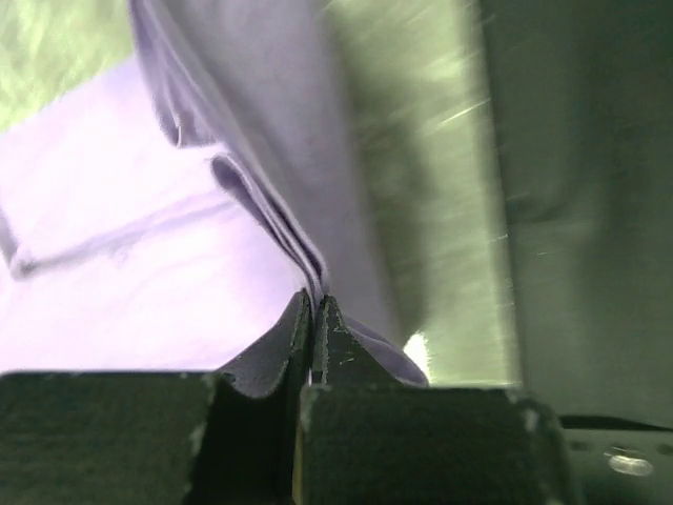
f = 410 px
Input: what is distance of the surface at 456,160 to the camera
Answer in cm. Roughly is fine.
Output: Approximately 22 centimeters.
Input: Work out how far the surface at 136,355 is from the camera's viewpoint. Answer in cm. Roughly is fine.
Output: 33 centimeters from the camera.
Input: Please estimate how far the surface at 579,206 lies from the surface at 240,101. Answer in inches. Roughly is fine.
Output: Estimated: 8 inches.
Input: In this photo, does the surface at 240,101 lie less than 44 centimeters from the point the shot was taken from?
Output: yes
